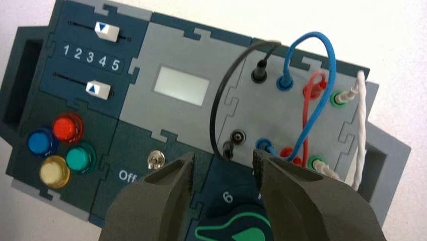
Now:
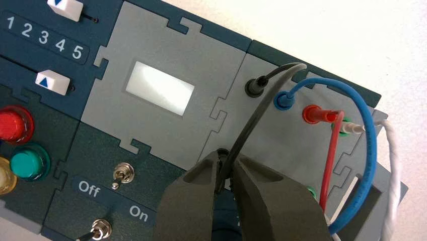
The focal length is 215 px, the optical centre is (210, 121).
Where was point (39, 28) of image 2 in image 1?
[86, 51]
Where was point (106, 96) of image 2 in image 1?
[139, 97]
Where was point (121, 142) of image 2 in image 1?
[152, 134]
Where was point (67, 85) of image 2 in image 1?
[108, 91]
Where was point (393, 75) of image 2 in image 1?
[389, 59]
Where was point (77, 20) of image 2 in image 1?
[115, 40]
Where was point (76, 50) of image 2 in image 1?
[114, 63]
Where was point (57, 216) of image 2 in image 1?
[102, 204]
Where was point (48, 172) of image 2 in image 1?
[94, 165]
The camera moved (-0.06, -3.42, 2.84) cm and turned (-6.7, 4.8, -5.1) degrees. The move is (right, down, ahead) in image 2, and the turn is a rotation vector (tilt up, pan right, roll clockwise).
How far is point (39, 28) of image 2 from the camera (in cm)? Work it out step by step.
In image 1: (86, 51)
Lens distortion: small
With the camera's turn undone = (86, 51) rotated by (6.7, -4.8, 5.1) degrees = (62, 4)
Disparity in y = 4 - 28 = -24 px
Pixels from centre = 4 - 121 = -117 px
Depth = (focal length · move down - pixels from centre · move ahead) / disparity = (215 · (-3.42) - (-117) · 2.84) / (-24) = (-735.3 - (-332.28)) / (-24) = -403.02 / (-24) = 16.8 cm
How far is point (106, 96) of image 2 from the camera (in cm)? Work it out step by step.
In image 1: (139, 97)
Lens distortion: small
With the camera's turn undone = (139, 97) rotated by (6.7, -4.8, 5.1) degrees = (120, 62)
Disparity in y = 62 - 96 = -34 px
Pixels from centre = 62 - 121 = -59 px
Depth = (focal length · move down - pixels from centre · move ahead) / disparity = (215 · (-3.42) - (-59) · 2.84) / (-34) = (-735.3 - (-167.56)) / (-34) = -567.74 / (-34) = 16.7 cm
